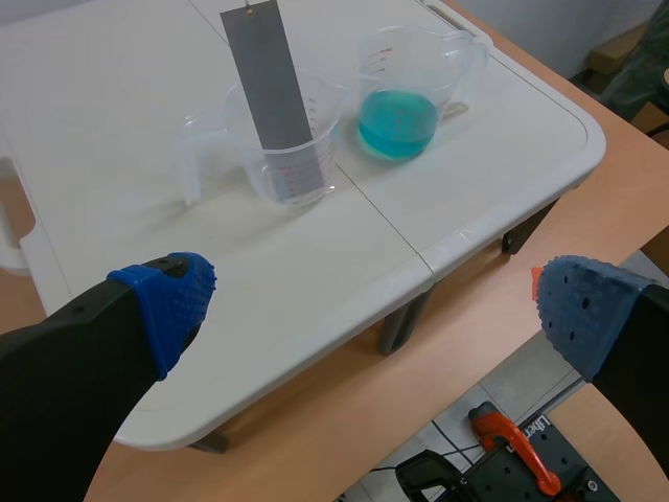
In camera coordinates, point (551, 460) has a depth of 46 centimetres.
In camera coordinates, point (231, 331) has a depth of 31 centimetres.
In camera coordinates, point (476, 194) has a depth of 39 centimetres.
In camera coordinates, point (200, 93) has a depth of 45 centimetres.
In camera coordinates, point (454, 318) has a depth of 57 centimetres.
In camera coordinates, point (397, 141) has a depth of 39 centimetres.
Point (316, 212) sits 37 centimetres from the camera.
